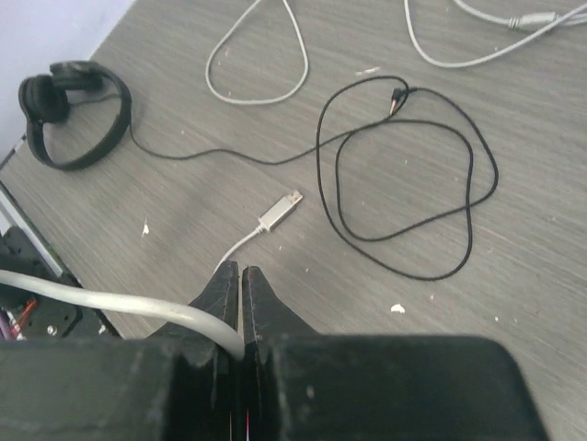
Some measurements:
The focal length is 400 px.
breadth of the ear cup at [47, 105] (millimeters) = 58
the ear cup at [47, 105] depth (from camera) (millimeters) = 560
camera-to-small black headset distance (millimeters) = 540
